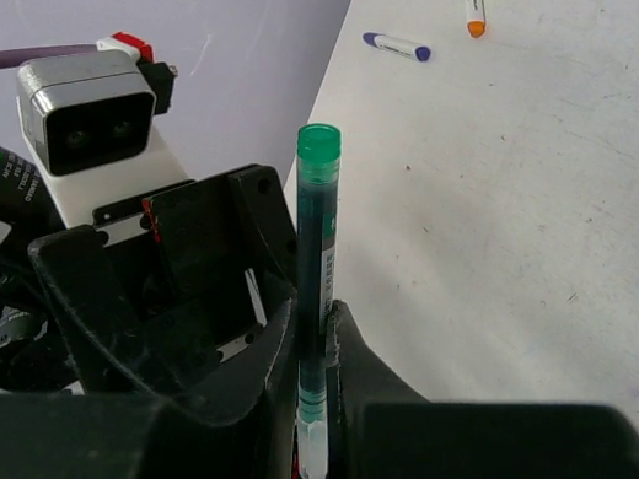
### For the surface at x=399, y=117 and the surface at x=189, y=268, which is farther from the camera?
surface at x=399, y=117

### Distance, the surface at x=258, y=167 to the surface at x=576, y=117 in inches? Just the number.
7.7

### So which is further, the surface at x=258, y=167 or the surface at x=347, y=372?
surface at x=258, y=167

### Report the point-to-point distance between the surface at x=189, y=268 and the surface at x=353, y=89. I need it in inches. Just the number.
15.7

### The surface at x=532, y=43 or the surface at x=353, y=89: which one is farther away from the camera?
surface at x=353, y=89

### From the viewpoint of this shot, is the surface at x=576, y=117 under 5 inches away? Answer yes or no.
No.

